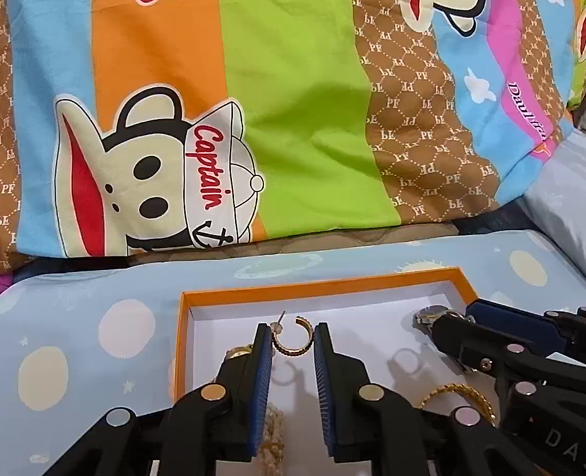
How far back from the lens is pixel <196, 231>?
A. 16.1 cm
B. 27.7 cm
B.
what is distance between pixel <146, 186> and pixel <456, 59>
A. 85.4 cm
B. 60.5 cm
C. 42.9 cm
C.
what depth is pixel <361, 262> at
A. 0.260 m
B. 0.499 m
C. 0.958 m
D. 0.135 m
A.
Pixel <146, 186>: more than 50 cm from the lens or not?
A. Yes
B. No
B.
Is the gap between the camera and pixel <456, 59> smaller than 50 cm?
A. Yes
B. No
A.
